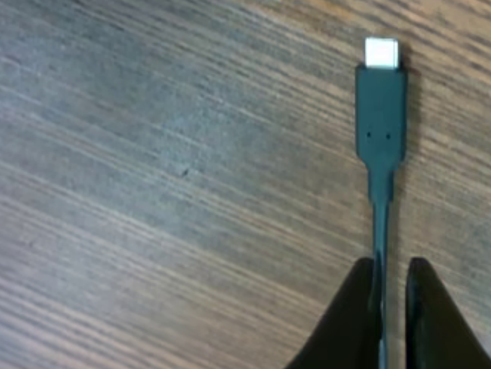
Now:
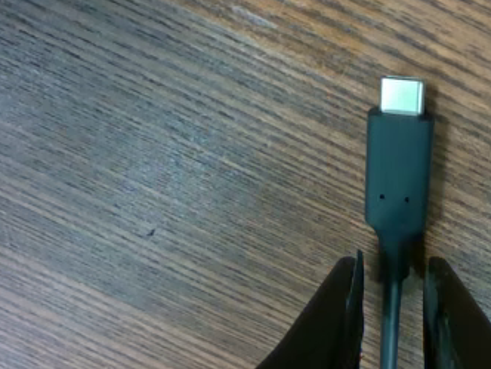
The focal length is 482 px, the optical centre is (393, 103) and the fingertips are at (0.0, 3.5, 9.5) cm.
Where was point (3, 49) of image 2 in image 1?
[62, 25]
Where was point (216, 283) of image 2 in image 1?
[239, 213]
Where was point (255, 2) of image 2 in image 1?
out of view
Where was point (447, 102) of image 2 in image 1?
[419, 58]
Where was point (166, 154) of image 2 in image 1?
[196, 107]
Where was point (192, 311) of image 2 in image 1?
[221, 237]
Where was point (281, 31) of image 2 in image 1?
[284, 4]
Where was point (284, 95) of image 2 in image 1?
[289, 56]
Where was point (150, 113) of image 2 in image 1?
[181, 74]
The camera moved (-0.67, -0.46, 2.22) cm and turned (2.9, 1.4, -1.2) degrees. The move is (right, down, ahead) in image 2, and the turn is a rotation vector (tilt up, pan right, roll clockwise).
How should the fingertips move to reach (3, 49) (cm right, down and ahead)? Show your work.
In image 1: (62, 25)
Lens distortion: small
With the camera's turn undone = (62, 25) rotated by (-2.9, -1.4, 1.2) degrees = (48, 42)
Shift in x = 48 - 3 = 45 px
Pixels from centre = 48 - 393 = -345 px
Depth = (focal length * move right - pixels from centre * move ahead) / shift = (482 * (-0.67) - (-345) * 2.22) / 45 = (-322.94 - (-765.9)) / 45 = 442.96 / 45 = 9.8 cm
Right of the camera = (x - centre x) * depth / focal length = (3 - 393) * 9.8 / 482 = -7.9 cm
Down from the camera = (y - centre y) * depth / focal length = (49 - 103) * 9.8 / 482 = -1.1 cm
From the fingertips = (right, down, depth) - fingertips = (-7.9, -1.1, 9.8) - (0.0, 3.5, 9.5) = (-7.9, -4.6, 0.3) cm
Between the fingers? no
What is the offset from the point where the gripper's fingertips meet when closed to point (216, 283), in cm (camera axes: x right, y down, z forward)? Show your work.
In image 1: (239, 213)
Lens distortion: small
With the camera's turn undone = (239, 213) rotated by (-2.9, -1.4, 1.2) degrees = (221, 237)
Shift in y = 237 - 283 = -46 px
Pixels from centre = 237 - 103 = 134 px
Depth = (focal length * move down - pixels from centre * move ahead) / shift = (482 * (-0.46) - 134 * 2.22) / (-46) = (-221.72 - 297.48) / (-46) = -519.2 / (-46) = 11.3 cm
Right of the camera = (x - centre x) * depth / focal length = (216 - 393) * 11.3 / 482 = -4.1 cm
Down from the camera = (y - centre y) * depth / focal length = (283 - 103) * 11.3 / 482 = 4.2 cm
From the fingertips = (right, down, depth) - fingertips = (-4.1, 4.2, 11.3) - (0.0, 3.5, 9.5) = (-4.1, 0.7, 1.8) cm
Between the fingers? maybe
